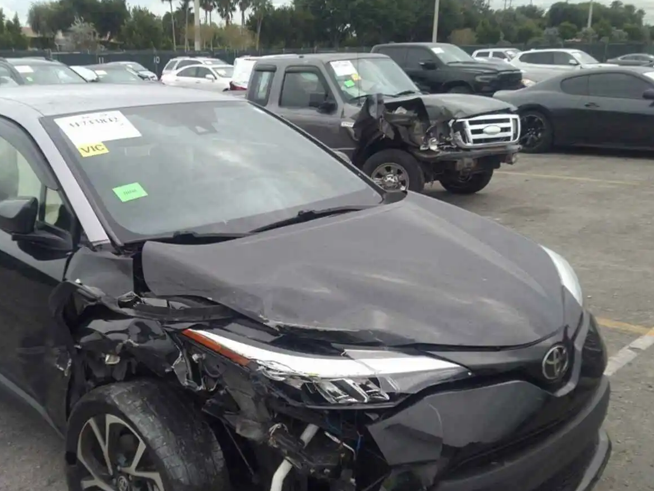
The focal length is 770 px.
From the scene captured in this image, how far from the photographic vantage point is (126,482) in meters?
2.73

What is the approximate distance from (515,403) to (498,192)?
8.27m

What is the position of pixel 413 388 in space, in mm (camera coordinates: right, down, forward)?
(258, 432, 2315)

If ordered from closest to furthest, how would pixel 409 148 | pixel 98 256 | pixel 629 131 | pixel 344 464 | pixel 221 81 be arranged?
pixel 344 464
pixel 98 256
pixel 409 148
pixel 629 131
pixel 221 81

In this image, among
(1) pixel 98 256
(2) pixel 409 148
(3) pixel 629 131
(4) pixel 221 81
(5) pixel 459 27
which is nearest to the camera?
(1) pixel 98 256

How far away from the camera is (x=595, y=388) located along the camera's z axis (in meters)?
2.86

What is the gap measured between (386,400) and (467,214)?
1.65 metres

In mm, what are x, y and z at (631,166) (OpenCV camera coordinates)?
(4668, -1194, 12379)

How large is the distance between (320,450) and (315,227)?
117cm

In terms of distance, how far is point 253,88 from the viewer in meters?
10.1

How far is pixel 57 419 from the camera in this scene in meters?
3.15

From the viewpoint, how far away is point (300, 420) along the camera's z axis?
2320 millimetres

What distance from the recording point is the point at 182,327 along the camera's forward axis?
2559mm

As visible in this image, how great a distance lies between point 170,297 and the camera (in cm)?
269

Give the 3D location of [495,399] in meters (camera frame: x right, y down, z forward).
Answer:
(0.51, 0.47, 2.39)

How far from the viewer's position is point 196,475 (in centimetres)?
250

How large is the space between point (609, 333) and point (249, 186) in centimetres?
291

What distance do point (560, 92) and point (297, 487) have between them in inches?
486

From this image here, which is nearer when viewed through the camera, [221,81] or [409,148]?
[409,148]

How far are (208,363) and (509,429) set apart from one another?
97 centimetres

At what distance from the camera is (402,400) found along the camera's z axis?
2.30 m

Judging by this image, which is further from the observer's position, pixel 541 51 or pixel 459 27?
pixel 459 27

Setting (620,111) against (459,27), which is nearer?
(620,111)
